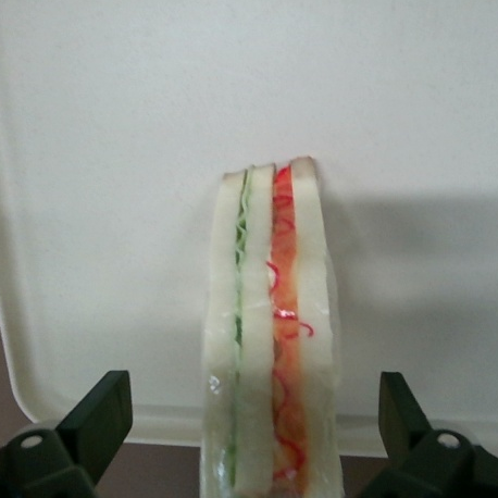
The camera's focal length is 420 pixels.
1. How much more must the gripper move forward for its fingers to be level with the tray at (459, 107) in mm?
About 52 millimetres
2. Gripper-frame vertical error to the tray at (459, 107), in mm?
Up by 109 millimetres
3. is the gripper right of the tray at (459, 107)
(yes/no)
No
